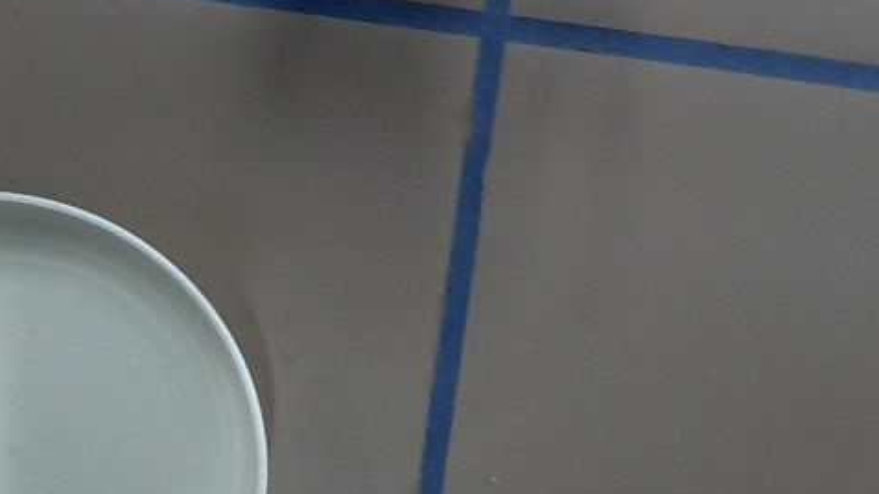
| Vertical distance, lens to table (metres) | 0.333 |
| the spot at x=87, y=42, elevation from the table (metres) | 0.000 |
